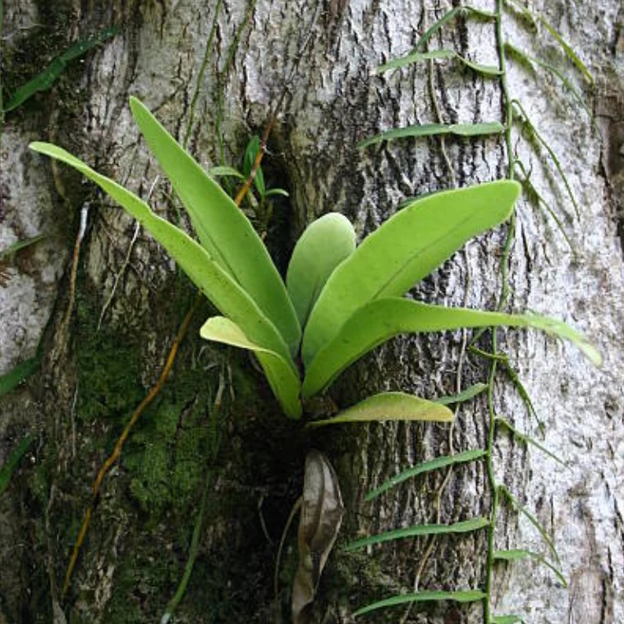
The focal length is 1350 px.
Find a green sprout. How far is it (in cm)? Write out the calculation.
Location: (318, 278)
Opposite edges: (34, 147), (597, 356)
Apparent size = √((597 − 34)² + (356 − 147)²) = 601 px
Physical size ≈ 37.9 cm
Depth = focal length × physical size / apparent size = 1350 × 37.9 / 601 = 85.1 cm
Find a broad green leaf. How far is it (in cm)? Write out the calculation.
Location: (415, 321)
Opposite edges: (317, 353), (583, 336)
Apparent size = √((583 − 317)² + (353 − 336)²) = 267 px
Physical size ≈ 16.4 cm
Depth = focal length × physical size / apparent size = 1350 × 16.4 / 267 = 82.9 cm
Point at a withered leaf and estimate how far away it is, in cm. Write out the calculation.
Location: (315, 531)
Opposite edges: (302, 623), (325, 457)
Apparent size = √((325 − 302)² + (623 − 457)²) = 168 px
Physical size ≈ 11.1 cm
Depth = focal length × physical size / apparent size = 1350 × 11.1 / 168 = 89.2 cm
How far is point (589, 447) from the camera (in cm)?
97.2
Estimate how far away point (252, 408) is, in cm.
95.2
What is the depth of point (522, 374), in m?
0.934
